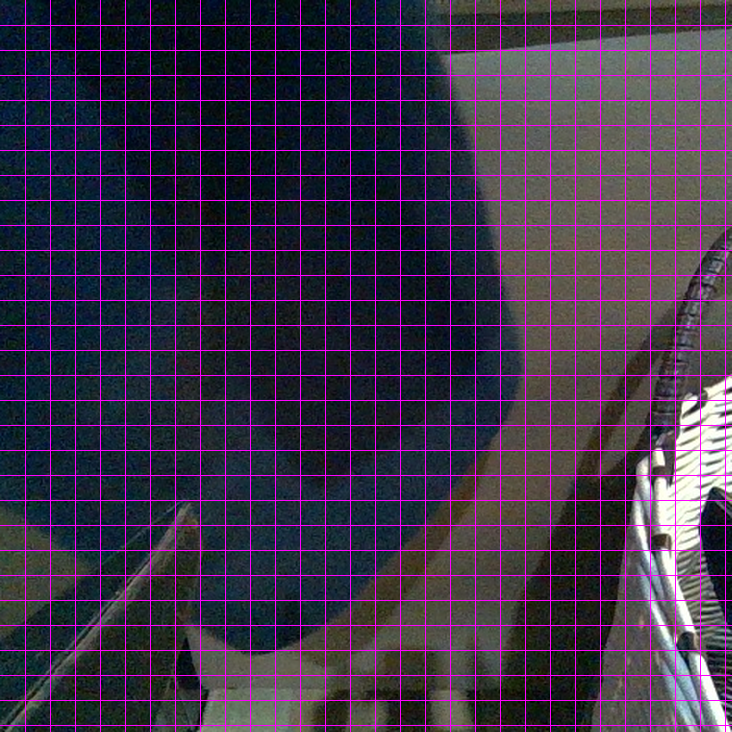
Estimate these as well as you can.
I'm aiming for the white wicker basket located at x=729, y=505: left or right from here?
right

